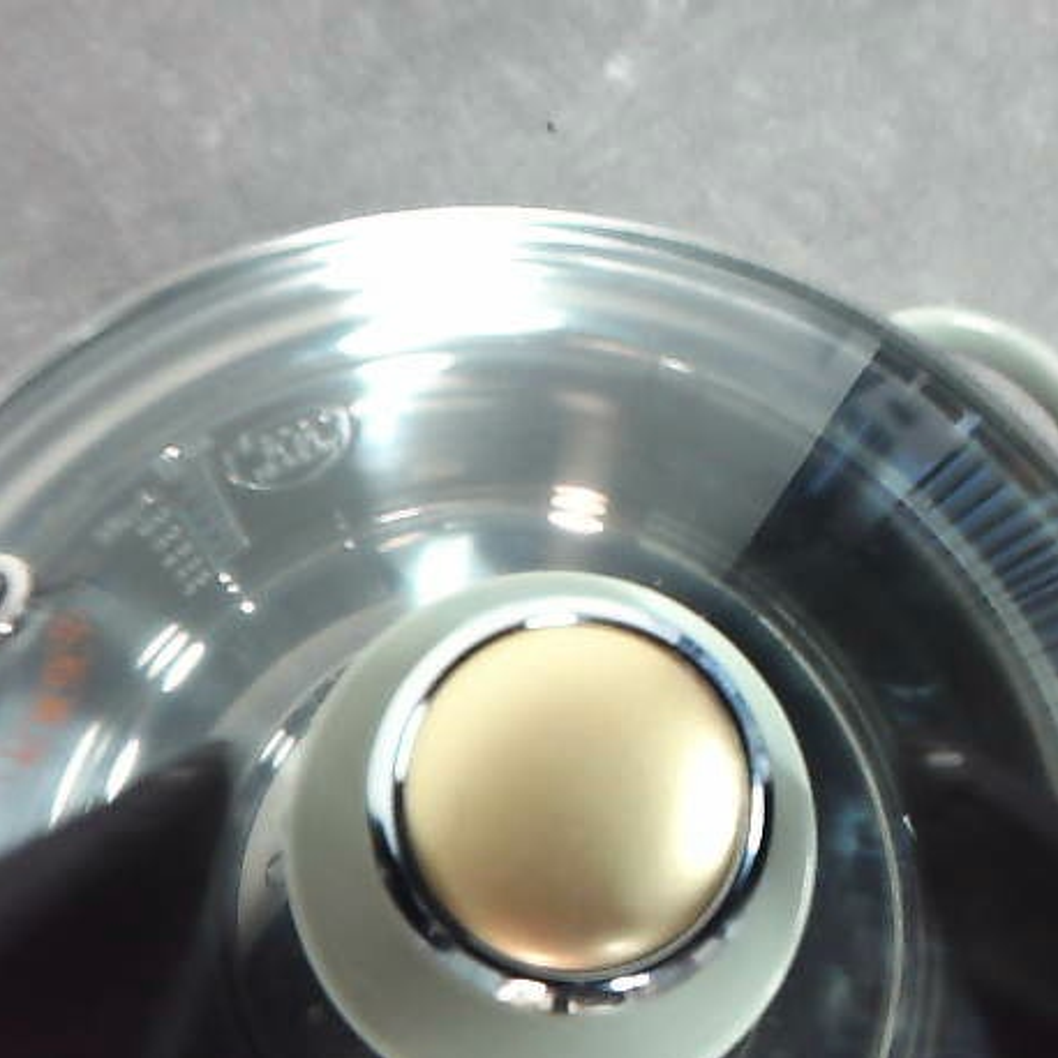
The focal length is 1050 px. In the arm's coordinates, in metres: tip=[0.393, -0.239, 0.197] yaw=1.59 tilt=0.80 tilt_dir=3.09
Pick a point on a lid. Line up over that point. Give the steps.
Lid: at (416, 502)
Spot straight below the gripper: (564, 767)
Error right in the picture ≈ -0.027 m
Error up in the picture ≈ 0.072 m
Picture right, in the arm's axes = (cos(yaw), sin(yaw)) = (cos(1.59), sin(1.59)) = (-0.019, 1.000)
Picture up, in the arm's axes = (-sin(yaw), cos(yaw)) = (-1.000, -0.019)
Move = error right * picture right + error up * picture up = -0.027 * (-0.019, 1.000) + 0.072 * (-1.000, -0.019) = (-0.071, -0.028) m
Goal = tip + move = (0.393, -0.239) + (-0.071, -0.028) = (0.322, -0.267) m
Length of the move = sqrt((-0.071)^2 + (-0.028)^2) = 0.076 m
Lined up before the move (within 0.02 m)? 0.076 >= 0.02, so no
